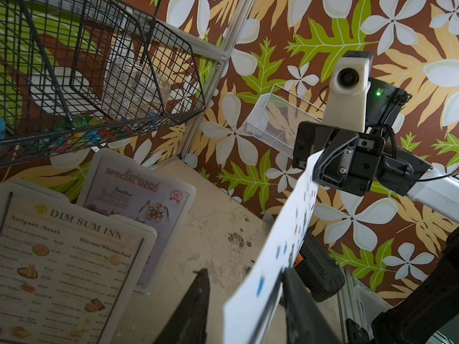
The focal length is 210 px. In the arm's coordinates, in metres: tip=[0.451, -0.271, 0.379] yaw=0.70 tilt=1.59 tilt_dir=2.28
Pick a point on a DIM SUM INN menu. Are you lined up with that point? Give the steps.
DIM SUM INN menu: pixel (61, 258)
Going straight down, the gripper lands at: (249, 278)
Error right in the image ≈ -0.144 m
Error up in the image ≈ 0.113 m
Image right, in the arm's axes = (cos(yaw), sin(yaw)) = (cos(0.70), sin(0.70)) = (0.765, 0.644)
Image up, in the arm's axes = (-sin(yaw), cos(yaw)) = (-0.644, 0.765)
Move = error right × image right + error up × image up = -0.144 × (0.765, 0.644) + 0.113 × (-0.644, 0.765) = (-0.183, -0.006) m
Target = tip + move = (0.451, -0.271) + (-0.183, -0.006) = (0.268, -0.277) m
Length of the move = √((-0.183)² + (-0.006)²) = 0.183 m
Lined up (within 0.02 m)? 0.183 ≥ 0.02, so no
